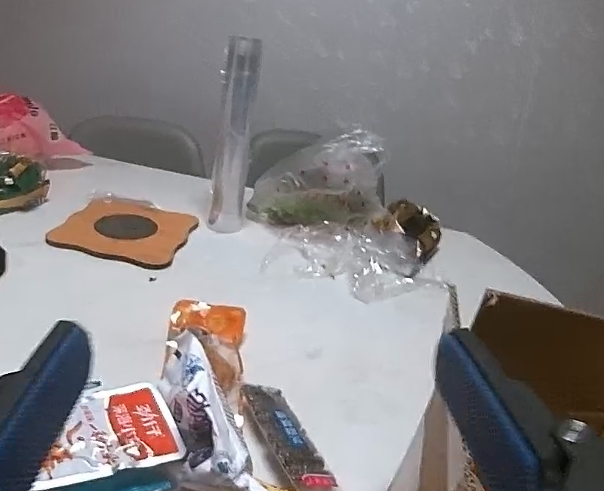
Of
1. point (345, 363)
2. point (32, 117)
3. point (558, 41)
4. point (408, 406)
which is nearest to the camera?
point (408, 406)

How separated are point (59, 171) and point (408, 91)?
0.901 m

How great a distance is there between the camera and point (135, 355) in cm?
41.6

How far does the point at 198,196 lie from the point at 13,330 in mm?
486

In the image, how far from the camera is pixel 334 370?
0.457 meters

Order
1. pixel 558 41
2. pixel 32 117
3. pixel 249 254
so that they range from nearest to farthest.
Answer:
pixel 249 254, pixel 32 117, pixel 558 41

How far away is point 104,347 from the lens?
41.3 centimetres

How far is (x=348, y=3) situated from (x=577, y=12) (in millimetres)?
678

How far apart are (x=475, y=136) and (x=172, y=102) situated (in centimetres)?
87.9

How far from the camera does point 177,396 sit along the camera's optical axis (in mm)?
295

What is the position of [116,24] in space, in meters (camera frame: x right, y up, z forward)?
(-0.552, 0.661, 1.208)

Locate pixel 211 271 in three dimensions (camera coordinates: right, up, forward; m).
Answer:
(-0.117, -0.034, 0.595)

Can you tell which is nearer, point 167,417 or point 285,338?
point 167,417

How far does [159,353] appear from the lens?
16.83 inches

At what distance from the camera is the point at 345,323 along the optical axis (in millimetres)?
539

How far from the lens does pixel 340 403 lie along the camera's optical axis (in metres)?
0.413

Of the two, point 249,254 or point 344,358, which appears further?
point 249,254

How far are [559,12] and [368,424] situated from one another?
1228 millimetres

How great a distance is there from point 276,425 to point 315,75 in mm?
1059

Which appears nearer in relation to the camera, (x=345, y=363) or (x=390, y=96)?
(x=345, y=363)

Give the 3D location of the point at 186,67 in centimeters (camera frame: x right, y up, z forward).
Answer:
(-32.9, 51.0, 124.2)

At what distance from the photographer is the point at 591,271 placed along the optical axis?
1.313 m

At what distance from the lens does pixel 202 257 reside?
2.069ft
